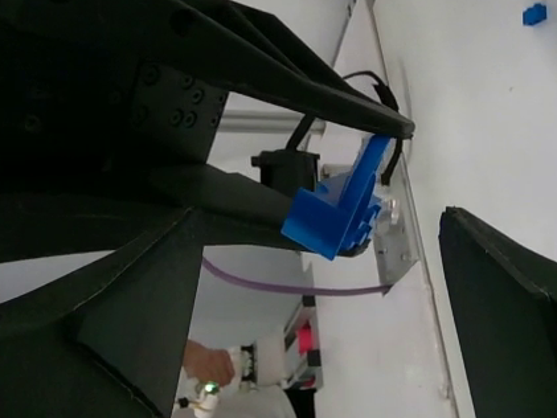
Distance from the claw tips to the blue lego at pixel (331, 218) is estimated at 1.0cm.
